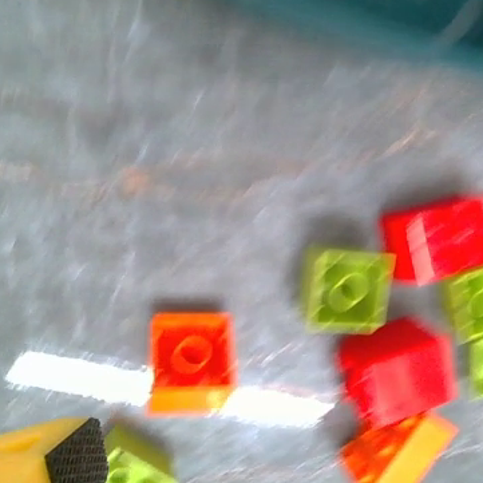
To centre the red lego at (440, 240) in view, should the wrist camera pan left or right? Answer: right
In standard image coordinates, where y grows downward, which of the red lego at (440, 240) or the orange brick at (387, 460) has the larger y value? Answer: the orange brick
